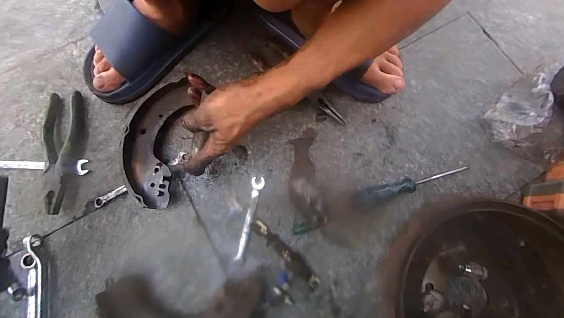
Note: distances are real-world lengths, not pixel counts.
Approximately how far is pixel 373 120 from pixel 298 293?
0.965 feet

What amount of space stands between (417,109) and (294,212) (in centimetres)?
27.4

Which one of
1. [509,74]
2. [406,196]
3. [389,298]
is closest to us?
[389,298]

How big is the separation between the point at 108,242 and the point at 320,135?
14.37 inches

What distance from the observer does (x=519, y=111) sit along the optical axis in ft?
1.288

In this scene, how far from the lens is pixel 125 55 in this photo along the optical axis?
1.277ft

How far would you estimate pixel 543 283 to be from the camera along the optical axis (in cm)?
33.1

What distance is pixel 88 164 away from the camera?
1.306 feet

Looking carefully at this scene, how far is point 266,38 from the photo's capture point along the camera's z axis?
45.1 centimetres

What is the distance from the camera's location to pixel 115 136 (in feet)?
1.358

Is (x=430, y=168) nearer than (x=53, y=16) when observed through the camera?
Yes

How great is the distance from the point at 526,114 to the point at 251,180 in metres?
0.440

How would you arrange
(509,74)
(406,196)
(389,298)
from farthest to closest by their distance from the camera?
(509,74), (406,196), (389,298)

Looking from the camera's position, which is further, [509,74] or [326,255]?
[509,74]

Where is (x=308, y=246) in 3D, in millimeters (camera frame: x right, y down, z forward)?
(40, 130, 370)

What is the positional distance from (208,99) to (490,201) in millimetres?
427

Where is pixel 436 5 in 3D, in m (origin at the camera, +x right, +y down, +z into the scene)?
(0.145, -0.144, 0.233)

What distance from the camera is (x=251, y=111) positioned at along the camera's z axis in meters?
0.257

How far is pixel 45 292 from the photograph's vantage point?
0.347 metres

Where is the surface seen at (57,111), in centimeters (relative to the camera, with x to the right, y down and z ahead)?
(-37.4, -7.9, 41.4)

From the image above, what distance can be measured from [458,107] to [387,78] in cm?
13.5

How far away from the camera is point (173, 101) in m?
0.398

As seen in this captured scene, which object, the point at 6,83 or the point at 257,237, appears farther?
the point at 6,83
